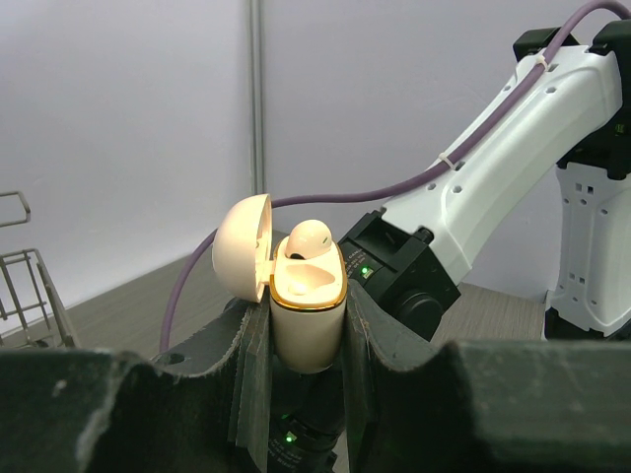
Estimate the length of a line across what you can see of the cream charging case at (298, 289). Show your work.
Real size ≈ 5.0 cm
Edges: (234, 207), (340, 342)
Apparent size = √((340 - 234)² + (342 - 207)²) = 172 px
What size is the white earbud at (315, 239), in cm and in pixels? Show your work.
Real size ≈ 1.4 cm
Edges: (288, 239), (331, 239)
Apparent size = 331 - 288 = 43 px
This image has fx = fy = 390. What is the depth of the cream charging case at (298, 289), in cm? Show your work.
Distance = focal length × real size / apparent size = 390 × 5.0 / 172 = 11.3 cm
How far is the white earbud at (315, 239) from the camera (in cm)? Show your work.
Distance = focal length × real size / apparent size = 390 × 1.4 / 43 = 12.7 cm
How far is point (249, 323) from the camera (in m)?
0.097
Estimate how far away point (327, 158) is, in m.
0.920
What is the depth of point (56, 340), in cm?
57.5
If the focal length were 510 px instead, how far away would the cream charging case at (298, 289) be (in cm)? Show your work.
Distance = focal length × real size / apparent size = 510 × 5.0 / 172 = 14.8 cm
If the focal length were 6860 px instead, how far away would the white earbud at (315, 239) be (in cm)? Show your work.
Distance = focal length × real size / apparent size = 6860 × 1.4 / 43 = 223.3 cm
